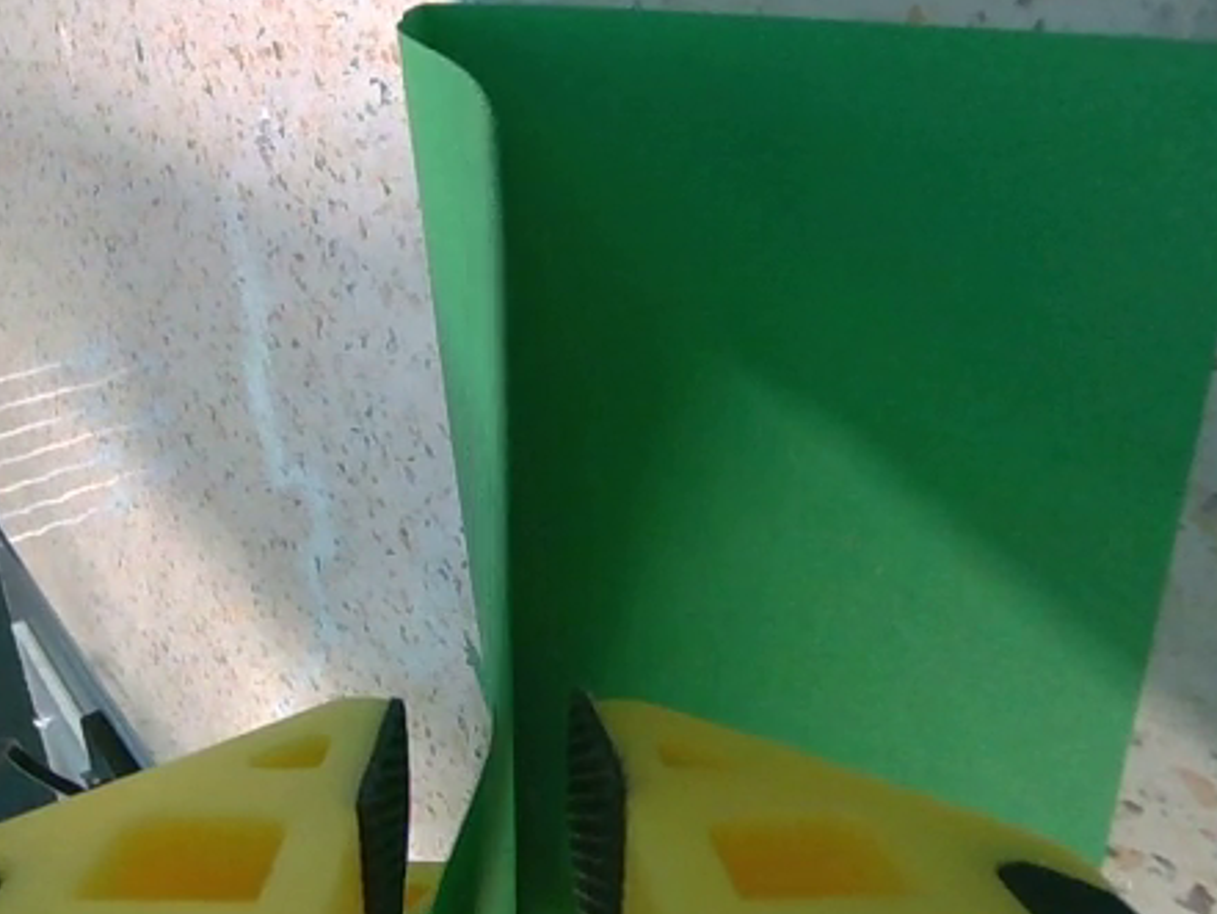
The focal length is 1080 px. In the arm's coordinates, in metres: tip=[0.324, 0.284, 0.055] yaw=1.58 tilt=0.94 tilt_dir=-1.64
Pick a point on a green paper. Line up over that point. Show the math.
Green paper: pixel (829, 316)
Where the gripper would land: (817, 570)
Gap right in the picture: about -0.002 m
Gap up in the picture: about 0.029 m
Picture right, in the arm's axes = (cos(yaw), sin(yaw)) = (cos(1.58), sin(1.58)) = (-0.009, 1.000)
Picture up, in the arm's axes = (-sin(yaw), cos(yaw)) = (-1.000, -0.009)
Move = gap right * picture right + gap up * picture up = -0.002 * (-0.009, 1.000) + 0.029 * (-1.000, -0.009) = (-0.029, -0.002) m
New position = tip + move = (0.324, 0.284) + (-0.029, -0.002) = (0.295, 0.282) m
Length of the move = sqrt((-0.029)^2 + (-0.002)^2) = 0.029 m
Lined up already (within 0.02 m)? 0.029 >= 0.02, so no
